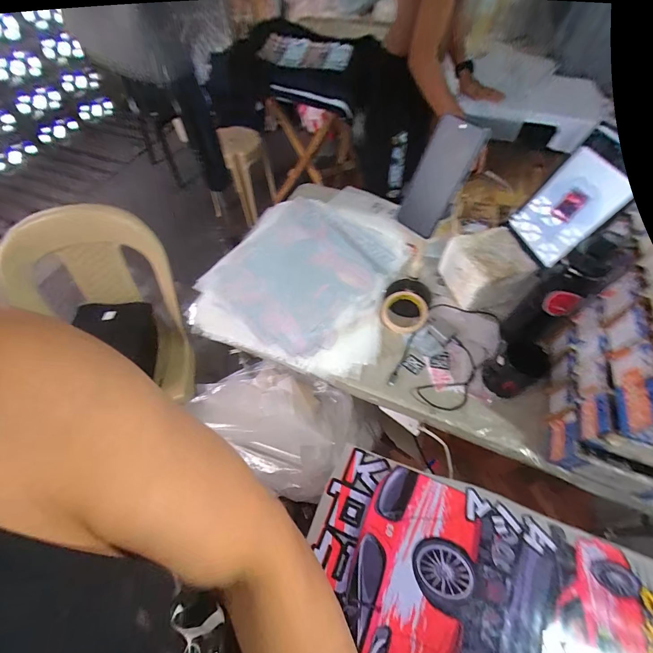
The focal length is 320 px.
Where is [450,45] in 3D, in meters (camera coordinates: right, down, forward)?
(0.444, -1.010, 1.157)

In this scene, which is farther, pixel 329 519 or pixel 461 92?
pixel 461 92

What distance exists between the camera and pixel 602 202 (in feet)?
1.963

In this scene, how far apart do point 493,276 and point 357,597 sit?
2.011 ft

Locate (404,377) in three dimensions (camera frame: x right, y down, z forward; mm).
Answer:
(164, 107, 681)

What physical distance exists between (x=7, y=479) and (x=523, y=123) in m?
1.554

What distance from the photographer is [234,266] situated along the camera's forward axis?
88.0 cm

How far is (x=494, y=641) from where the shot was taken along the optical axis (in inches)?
14.00

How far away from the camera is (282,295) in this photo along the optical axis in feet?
2.550

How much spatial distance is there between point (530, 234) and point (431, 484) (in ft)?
1.908

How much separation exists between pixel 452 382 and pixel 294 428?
0.477 meters

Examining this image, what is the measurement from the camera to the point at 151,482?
0.188m

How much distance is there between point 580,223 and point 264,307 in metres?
0.670

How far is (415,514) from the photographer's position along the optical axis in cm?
42.2

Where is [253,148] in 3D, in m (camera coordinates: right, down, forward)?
(-0.465, -1.129, 2.050)

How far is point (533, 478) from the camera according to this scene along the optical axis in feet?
3.828

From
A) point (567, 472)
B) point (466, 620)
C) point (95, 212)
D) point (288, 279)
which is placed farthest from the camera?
point (95, 212)

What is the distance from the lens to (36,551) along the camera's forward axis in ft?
0.433

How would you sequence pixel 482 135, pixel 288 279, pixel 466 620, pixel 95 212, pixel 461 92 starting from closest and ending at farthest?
pixel 466 620
pixel 482 135
pixel 288 279
pixel 95 212
pixel 461 92

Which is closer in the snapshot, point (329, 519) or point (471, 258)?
point (329, 519)

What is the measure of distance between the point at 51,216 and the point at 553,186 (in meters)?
1.338

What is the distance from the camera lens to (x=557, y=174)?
0.673 m

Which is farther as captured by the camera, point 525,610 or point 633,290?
point 633,290
